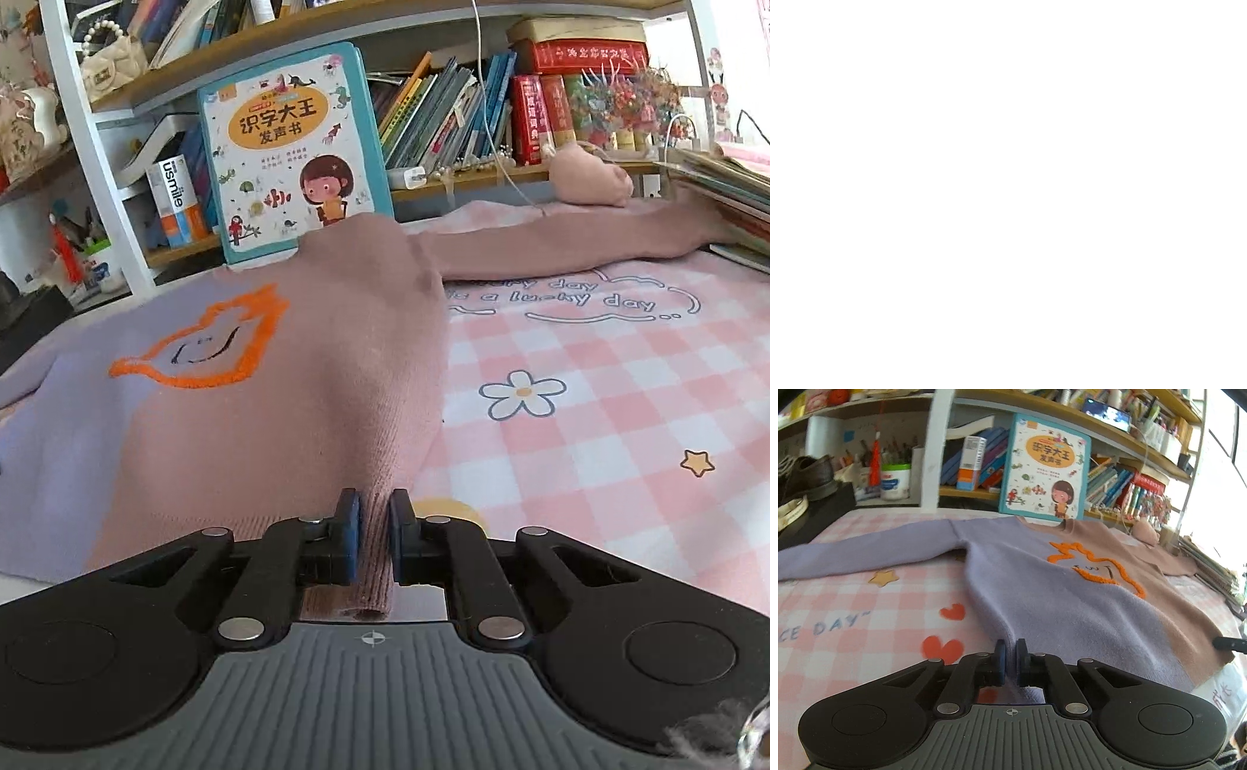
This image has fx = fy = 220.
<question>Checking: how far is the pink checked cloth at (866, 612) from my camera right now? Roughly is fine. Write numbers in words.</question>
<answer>seventeen centimetres</answer>
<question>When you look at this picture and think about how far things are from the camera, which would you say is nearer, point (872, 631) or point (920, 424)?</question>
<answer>point (872, 631)</answer>
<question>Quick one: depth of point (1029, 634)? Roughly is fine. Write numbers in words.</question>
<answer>seventeen centimetres</answer>
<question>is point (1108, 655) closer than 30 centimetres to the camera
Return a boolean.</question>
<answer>true</answer>
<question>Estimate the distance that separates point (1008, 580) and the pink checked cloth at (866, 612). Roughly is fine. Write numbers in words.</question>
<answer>fifteen centimetres</answer>
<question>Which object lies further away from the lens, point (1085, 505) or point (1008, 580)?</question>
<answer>point (1085, 505)</answer>
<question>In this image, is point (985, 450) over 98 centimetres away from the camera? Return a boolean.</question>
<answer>false</answer>
